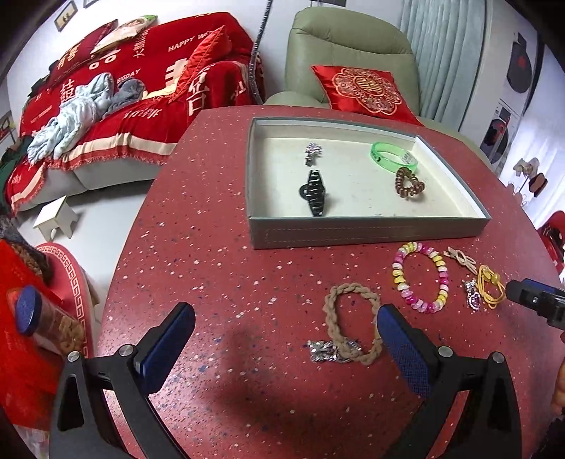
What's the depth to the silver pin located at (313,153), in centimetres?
The camera is 26.7 cm from the silver pin located at (313,153).

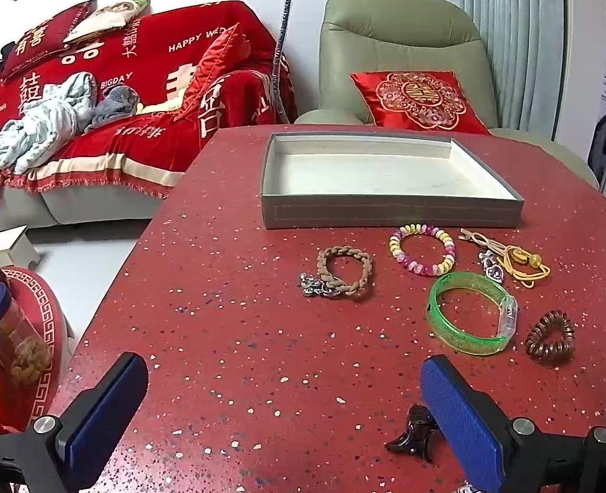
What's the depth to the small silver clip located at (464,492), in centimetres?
The camera is 11.8 cm from the small silver clip located at (464,492).

